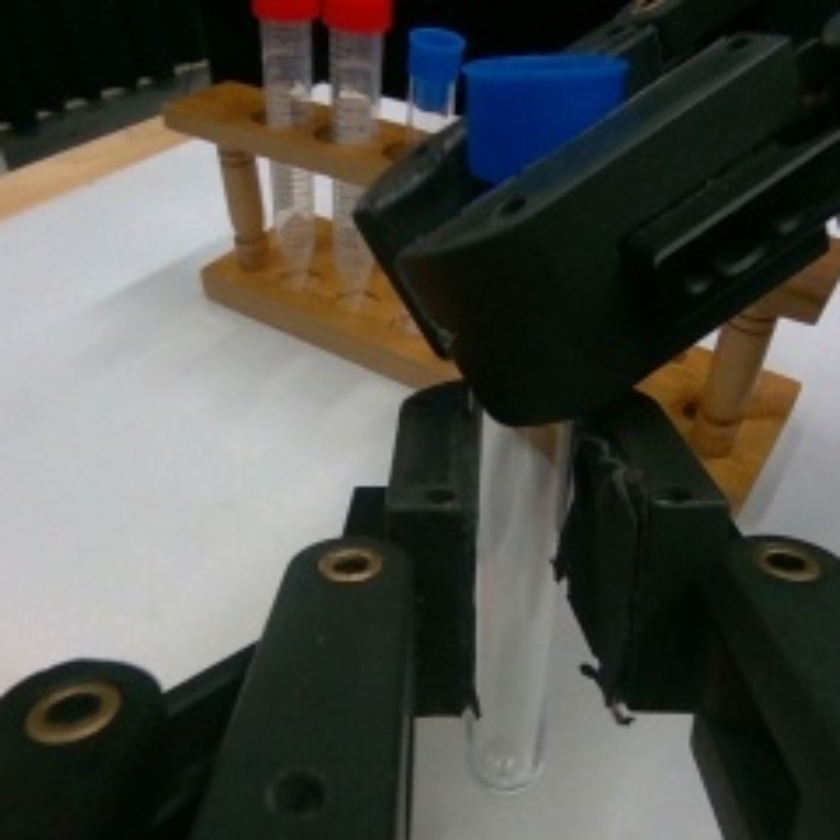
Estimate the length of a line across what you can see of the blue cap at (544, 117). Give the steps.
True span ~ 1.4 cm
Endpoints: (466, 123), (602, 113)
Span in the image = sqrt((602 - 466)**2 + (123 - 113)**2) = 136 px
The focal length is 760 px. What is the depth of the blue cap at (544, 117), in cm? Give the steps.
Distance = focal length * true span / span in the image = 760 * 1.4 / 136 = 7.8 cm
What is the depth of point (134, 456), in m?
0.264
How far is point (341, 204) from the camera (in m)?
0.276
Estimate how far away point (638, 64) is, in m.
0.100
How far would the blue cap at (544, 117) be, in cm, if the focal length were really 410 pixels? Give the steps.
Distance = focal length * true span / span in the image = 410 * 1.4 / 136 = 4.2 cm
